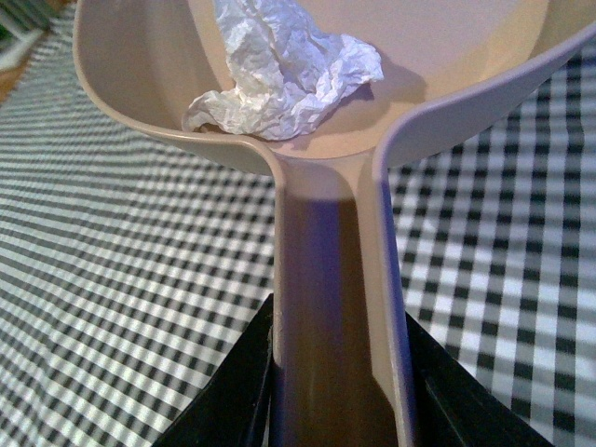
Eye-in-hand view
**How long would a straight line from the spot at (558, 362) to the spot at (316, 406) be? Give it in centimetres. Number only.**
20.4

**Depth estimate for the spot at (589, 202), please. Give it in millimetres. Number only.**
255

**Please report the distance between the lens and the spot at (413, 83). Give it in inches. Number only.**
6.4

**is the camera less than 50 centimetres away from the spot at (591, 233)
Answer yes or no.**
Yes

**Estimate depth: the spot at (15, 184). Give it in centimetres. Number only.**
68.3

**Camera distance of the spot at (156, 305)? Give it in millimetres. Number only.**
381

